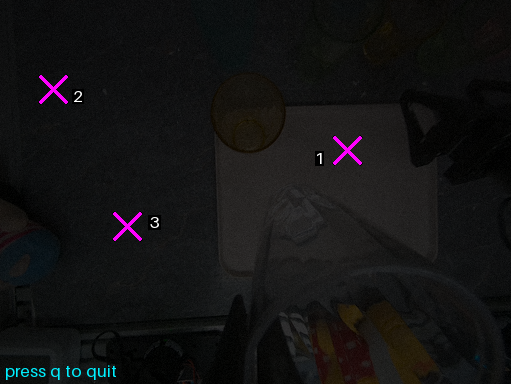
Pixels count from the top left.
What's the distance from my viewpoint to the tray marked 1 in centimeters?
38.8
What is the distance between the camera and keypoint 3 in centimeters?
38.5
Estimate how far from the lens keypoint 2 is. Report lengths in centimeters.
37.0
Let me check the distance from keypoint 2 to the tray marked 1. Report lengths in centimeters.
51.9
